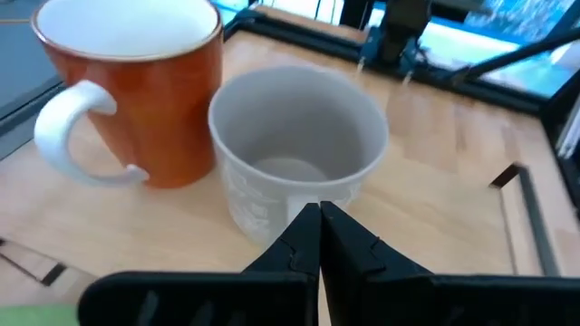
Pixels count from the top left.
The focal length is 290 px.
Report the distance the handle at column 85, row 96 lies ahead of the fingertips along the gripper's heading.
4.6 cm
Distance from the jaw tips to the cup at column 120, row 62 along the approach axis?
5.0 cm
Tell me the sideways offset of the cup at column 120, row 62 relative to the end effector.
Left: 9.3 cm
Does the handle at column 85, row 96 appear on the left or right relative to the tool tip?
Left
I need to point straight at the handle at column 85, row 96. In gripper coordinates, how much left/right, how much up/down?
Left: 11.0 cm, up: 3.9 cm
